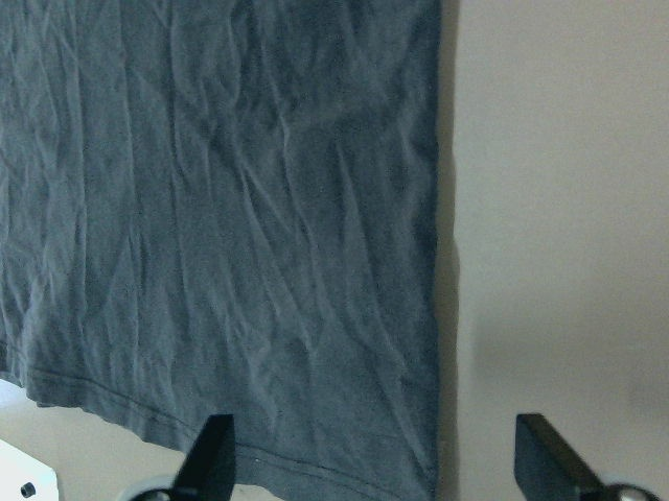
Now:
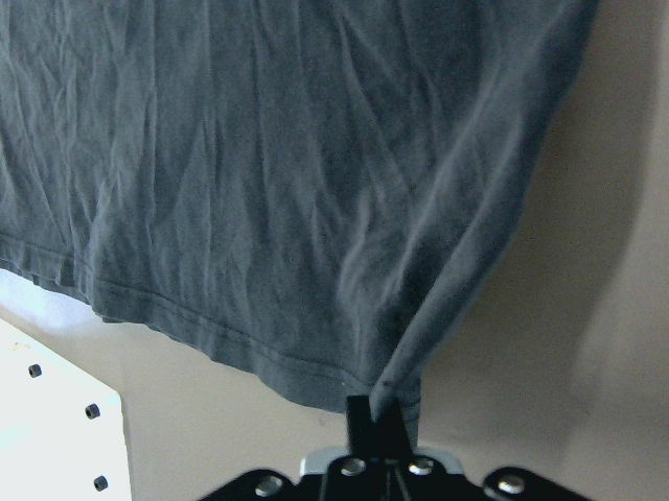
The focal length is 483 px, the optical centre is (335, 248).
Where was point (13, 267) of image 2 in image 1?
out of view
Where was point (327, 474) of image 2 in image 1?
on the gripper
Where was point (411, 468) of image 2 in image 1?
on the gripper
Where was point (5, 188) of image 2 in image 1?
out of view
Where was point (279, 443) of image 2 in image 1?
out of view
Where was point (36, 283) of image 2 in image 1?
out of view
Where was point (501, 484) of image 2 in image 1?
on the gripper
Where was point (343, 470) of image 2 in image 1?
out of view
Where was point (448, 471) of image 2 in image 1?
on the gripper
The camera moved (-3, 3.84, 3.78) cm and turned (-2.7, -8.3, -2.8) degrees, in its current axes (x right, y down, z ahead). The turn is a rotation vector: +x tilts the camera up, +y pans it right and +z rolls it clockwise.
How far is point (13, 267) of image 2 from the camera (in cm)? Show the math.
Same point in image 1: out of view, so can't triangulate
Depth ≈ 41.0 cm
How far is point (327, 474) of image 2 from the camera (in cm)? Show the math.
Same point in image 1: it moves with the camera, so can't triangulate
Depth ≈ 10.4 cm
